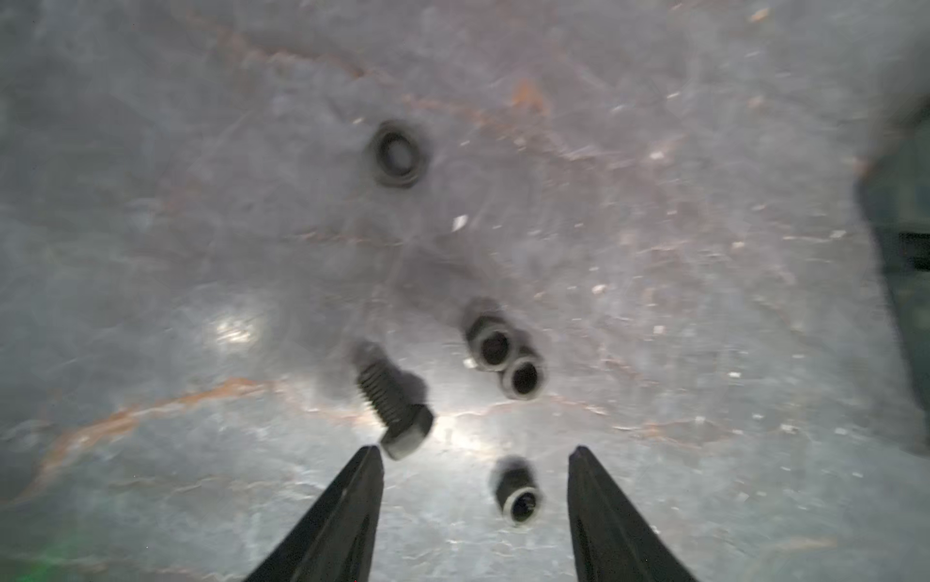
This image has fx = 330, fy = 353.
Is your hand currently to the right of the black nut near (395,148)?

yes

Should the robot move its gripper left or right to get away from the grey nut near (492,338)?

left

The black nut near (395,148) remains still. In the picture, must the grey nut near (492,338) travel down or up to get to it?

up

